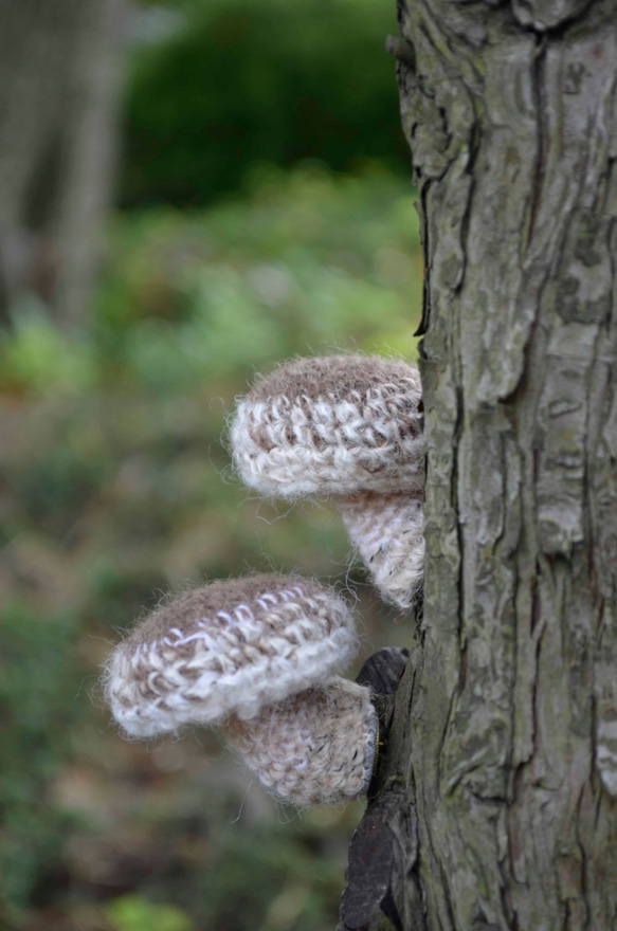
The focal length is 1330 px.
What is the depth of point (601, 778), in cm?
28.4
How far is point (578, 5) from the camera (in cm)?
25.9
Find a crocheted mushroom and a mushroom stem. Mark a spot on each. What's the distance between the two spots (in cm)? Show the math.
Crocheted mushroom: pixel (255, 682), depth ≈ 29.2 cm
Mushroom stem: pixel (312, 744), depth ≈ 31.7 cm
Difference in the image plane ≈ 2.3 cm
Depth difference = 31.7 - 29.2 = 2.5 cm
Total distance = √(difference in the image plane² + depth difference²) = √(2.3² + 2.5²) = 3.4 cm
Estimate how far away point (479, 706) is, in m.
0.29
